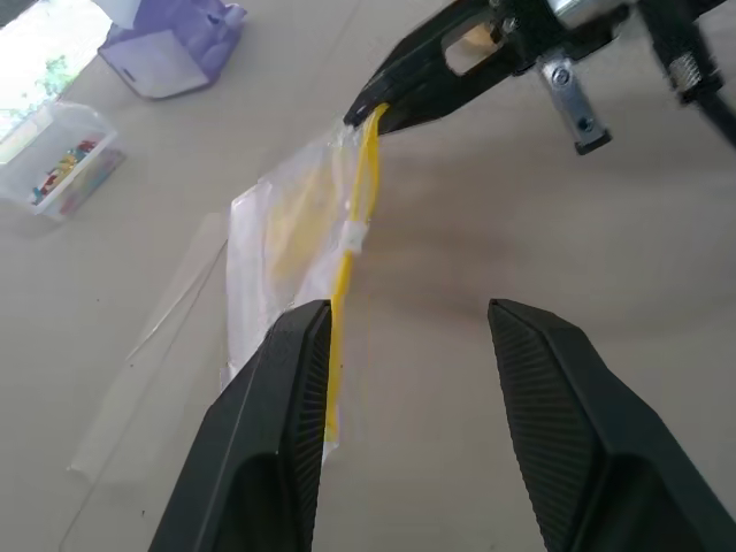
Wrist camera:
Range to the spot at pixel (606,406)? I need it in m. 0.063 metres
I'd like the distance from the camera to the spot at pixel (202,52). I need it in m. 0.415 metres
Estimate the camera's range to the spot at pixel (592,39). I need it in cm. 18.4 centimetres
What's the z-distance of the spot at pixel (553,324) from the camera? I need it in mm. 80 millimetres
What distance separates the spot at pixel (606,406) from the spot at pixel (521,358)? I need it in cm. 2.2 centimetres
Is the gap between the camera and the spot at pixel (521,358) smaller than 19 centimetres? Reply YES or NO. YES
